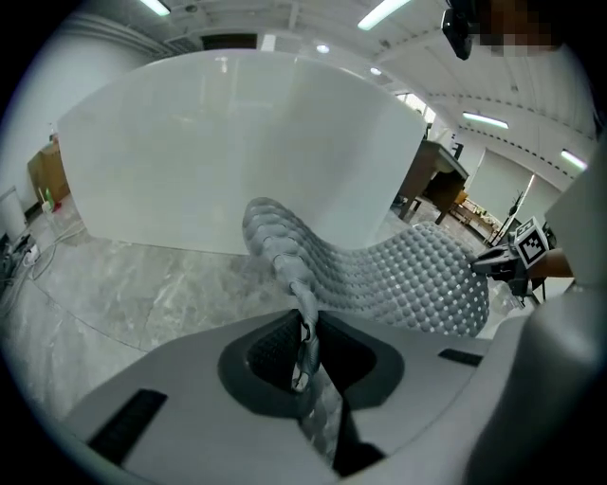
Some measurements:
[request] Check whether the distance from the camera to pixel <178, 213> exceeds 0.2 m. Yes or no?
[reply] yes
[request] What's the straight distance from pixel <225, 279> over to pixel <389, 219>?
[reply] Close to 119.5 cm.
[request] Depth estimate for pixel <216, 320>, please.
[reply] About 31.0 cm from the camera.
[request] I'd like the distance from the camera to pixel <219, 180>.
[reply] Estimated at 31.6 cm.
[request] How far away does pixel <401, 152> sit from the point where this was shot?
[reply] Its depth is about 32.6 cm.
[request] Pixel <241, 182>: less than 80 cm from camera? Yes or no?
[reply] yes
